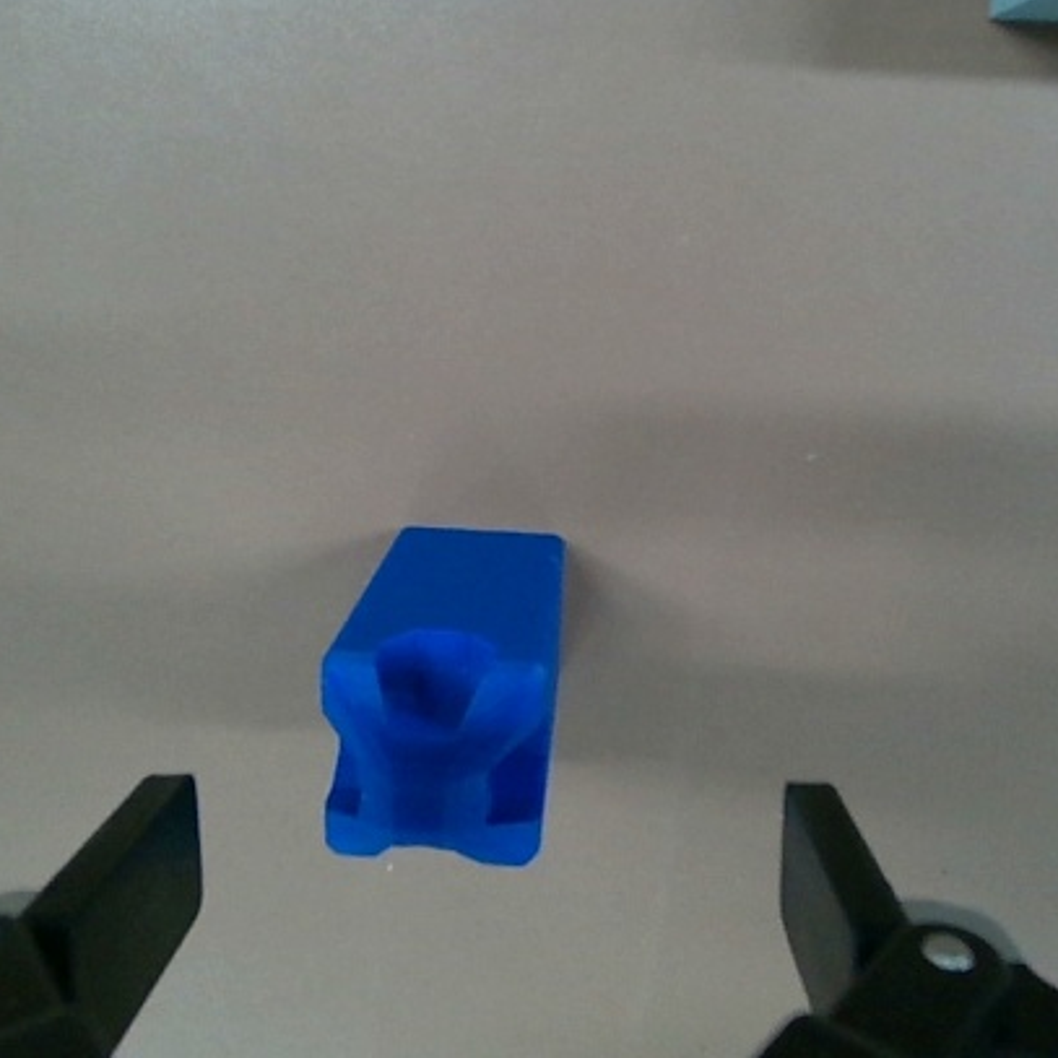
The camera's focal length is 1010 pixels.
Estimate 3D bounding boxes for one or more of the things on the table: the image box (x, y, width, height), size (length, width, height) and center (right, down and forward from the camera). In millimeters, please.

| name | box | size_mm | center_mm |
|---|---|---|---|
| blue plastic block | [322, 528, 242, 338] | [44, 44, 88] | [-16, 32, 238] |

